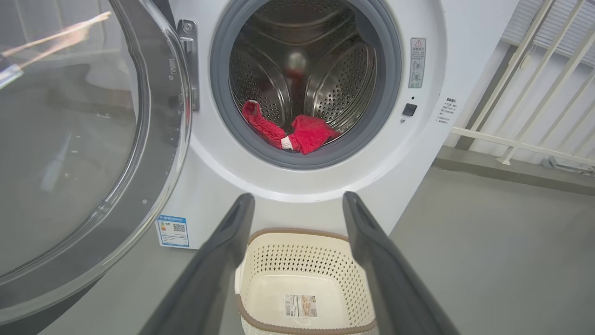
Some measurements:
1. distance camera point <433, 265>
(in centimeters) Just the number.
74.4
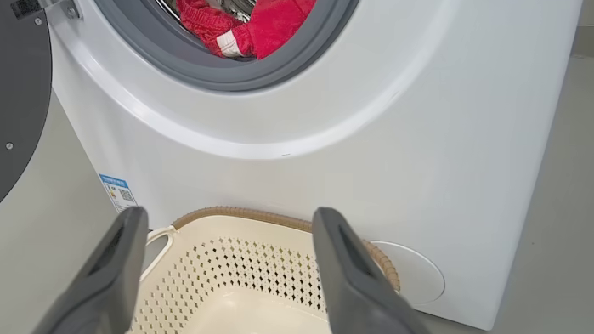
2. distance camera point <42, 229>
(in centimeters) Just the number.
77.1
